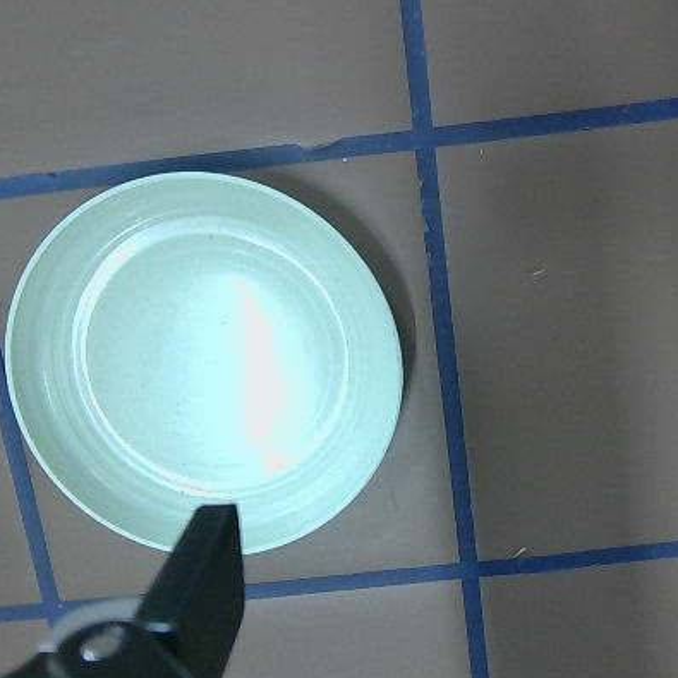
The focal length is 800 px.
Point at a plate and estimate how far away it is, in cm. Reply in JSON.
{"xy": [201, 339], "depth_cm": 41.7}
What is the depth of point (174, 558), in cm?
12.3
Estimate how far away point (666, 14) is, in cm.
38.5
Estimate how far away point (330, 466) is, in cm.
42.4
